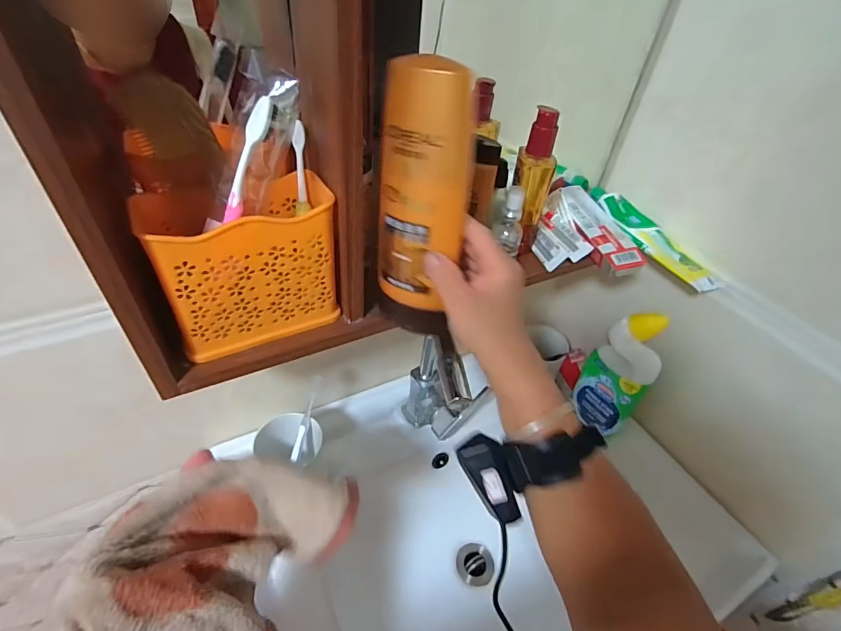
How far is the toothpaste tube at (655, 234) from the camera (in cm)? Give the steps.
Edge pixels: (594, 188), (709, 291)
Actual size ≈ 19.1 cm
Size in the image = √((709 − 594)² + (291 − 188)²) = 154 px
Focal length ≈ 420 px
Depth = focal length × actual size / size in the image = 420 × 19.1 / 154 = 52.1 cm
